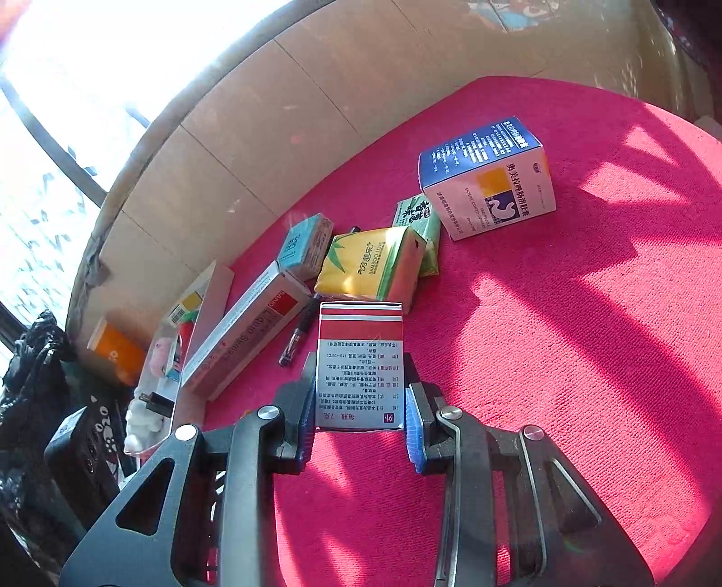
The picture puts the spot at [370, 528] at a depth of 108mm.
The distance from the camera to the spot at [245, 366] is 263mm.
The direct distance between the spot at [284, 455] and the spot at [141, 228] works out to 532mm.
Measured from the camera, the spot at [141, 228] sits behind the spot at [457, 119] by 108mm.
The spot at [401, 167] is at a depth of 296mm.
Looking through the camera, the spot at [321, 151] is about 405mm away.
